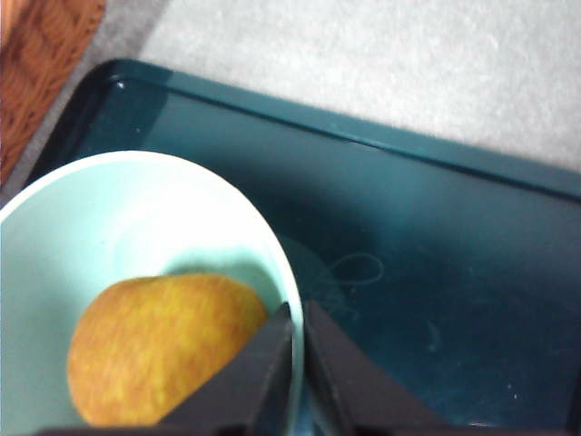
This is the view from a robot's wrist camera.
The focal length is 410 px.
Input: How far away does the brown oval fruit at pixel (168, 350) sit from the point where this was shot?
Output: In this image, the depth of the brown oval fruit at pixel (168, 350) is roughly 4.7 inches.
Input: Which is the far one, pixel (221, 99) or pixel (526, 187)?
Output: Between pixel (221, 99) and pixel (526, 187), the object deeper in the scene is pixel (221, 99).
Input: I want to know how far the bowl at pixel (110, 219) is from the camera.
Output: Judging by eye, the bowl at pixel (110, 219) is 6.2 inches from the camera.
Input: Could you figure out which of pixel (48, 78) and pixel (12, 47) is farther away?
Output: Comparing pixel (48, 78) with pixel (12, 47), the object at greater depth is pixel (48, 78).
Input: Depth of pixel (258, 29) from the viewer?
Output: Relative to the camera, pixel (258, 29) sits at a depth of 8.3 inches.
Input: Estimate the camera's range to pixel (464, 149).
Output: Pixel (464, 149) sits 6.6 inches from the camera.
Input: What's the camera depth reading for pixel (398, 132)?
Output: The estimated depth of pixel (398, 132) from the camera is 6.9 inches.
